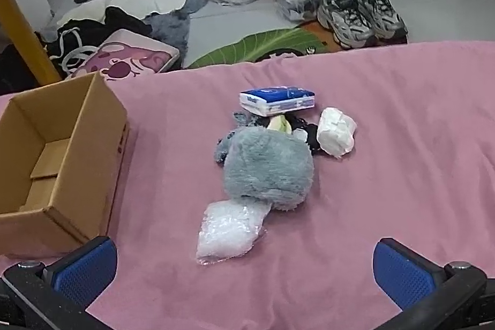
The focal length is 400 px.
> How much distance lies between the grey fluffy toy seen at column 269, row 165 and the pink bedcover seen at column 465, row 163, point to point?
201 millimetres
> Width of the grey fluffy toy seen at column 269, row 165 please.
60 millimetres
